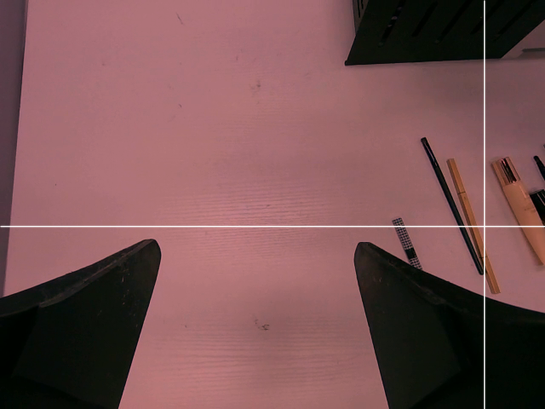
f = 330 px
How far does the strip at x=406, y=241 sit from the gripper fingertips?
10.3 in
